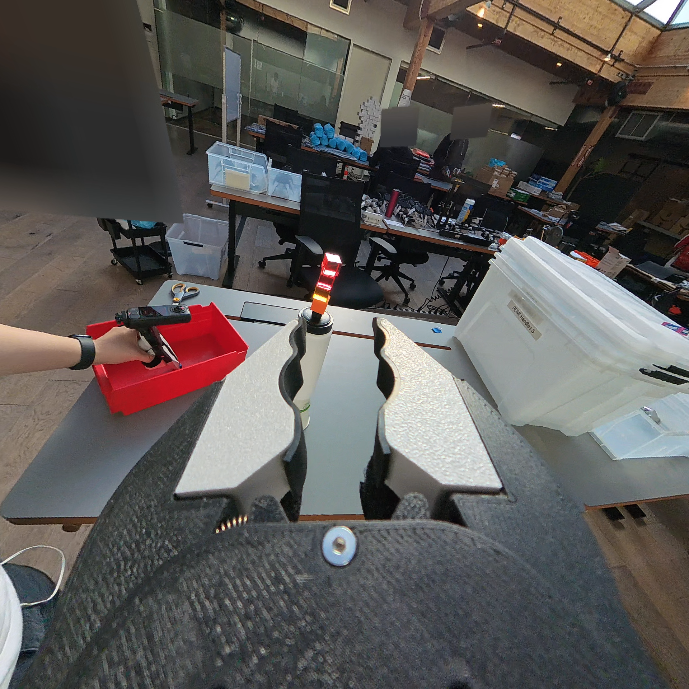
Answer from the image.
Operator: Which is closest to the camera between pixel <298, 421> and pixel <415, 362>?
Robot: pixel <298, 421>
Operator: Is it more than 300 cm from the camera to pixel <28, 387>?
Robot: no
Operator: Ranking pixel <554, 457> and pixel <199, 438> by distance from the camera, which comes out farther?
Robot: pixel <554, 457>
Operator: Distance of pixel <669, 426> from the lens? [cm] Digits only.
Robot: 101.1
Operator: Pixel <298, 421> and pixel <554, 457>: distance? [cm] Digits only.
Robot: 104.3
